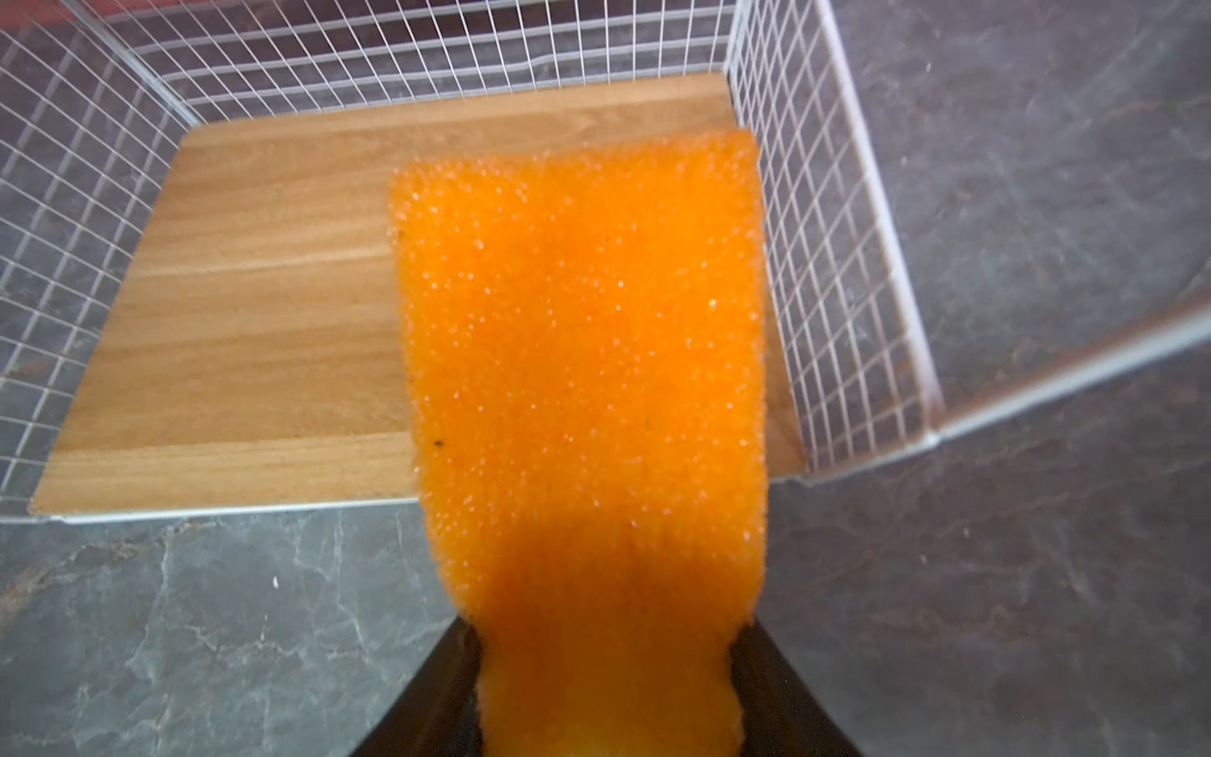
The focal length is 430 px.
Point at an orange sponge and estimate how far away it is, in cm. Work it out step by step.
Location: (582, 266)
Opposite edges: (419, 472), (763, 440)
Apparent span = √((763 − 419)² + (472 − 440)²) = 345 px
Physical span ≈ 5.8 cm
Distance from the camera = focal length × physical span ÷ apparent span = 430 × 5.8 ÷ 345 = 7.2 cm
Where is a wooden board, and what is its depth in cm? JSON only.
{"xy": [241, 400], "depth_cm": 17.1}
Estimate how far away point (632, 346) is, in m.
0.069
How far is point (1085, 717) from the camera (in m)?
0.130
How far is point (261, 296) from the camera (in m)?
0.187
